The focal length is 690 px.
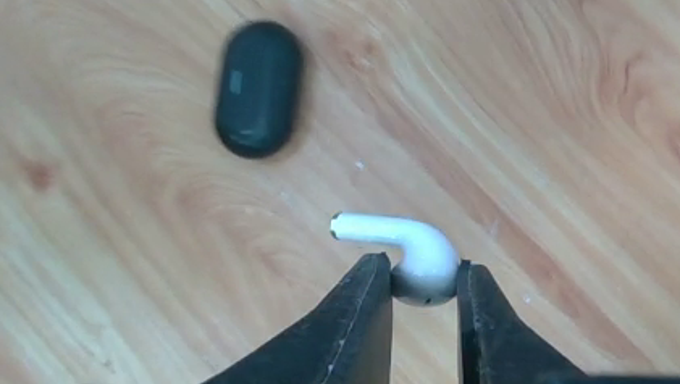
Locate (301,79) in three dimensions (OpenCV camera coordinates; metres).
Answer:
(-0.017, -0.055, 0.345)

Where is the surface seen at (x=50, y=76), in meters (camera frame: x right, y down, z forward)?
(-0.145, -0.059, 0.380)

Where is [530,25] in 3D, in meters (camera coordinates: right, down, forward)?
(0.095, -0.084, 0.335)

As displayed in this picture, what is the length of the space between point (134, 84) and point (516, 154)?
0.196 metres

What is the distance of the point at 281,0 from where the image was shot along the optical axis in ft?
1.185

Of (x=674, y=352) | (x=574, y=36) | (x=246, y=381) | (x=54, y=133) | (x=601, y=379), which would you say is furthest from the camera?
(x=54, y=133)

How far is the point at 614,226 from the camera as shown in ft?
1.042

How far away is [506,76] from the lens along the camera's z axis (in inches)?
13.19

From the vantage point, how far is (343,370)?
0.086 metres

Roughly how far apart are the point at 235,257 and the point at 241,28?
111 mm

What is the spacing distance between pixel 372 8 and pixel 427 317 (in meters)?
0.156

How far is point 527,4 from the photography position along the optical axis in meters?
0.337

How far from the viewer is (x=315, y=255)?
1.129 feet

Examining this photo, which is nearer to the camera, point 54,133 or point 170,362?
point 170,362

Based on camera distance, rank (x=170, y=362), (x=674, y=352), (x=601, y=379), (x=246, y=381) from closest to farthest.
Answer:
(x=601, y=379) < (x=246, y=381) < (x=674, y=352) < (x=170, y=362)

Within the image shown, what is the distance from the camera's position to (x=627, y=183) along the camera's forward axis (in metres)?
0.318

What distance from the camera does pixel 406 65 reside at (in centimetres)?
34.5

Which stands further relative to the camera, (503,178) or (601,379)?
(503,178)

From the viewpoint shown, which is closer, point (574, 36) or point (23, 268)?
point (574, 36)

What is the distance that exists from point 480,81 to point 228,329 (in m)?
0.173

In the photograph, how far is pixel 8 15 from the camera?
0.388 m

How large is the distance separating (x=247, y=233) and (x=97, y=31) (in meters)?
0.132

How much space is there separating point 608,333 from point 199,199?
21.0 centimetres
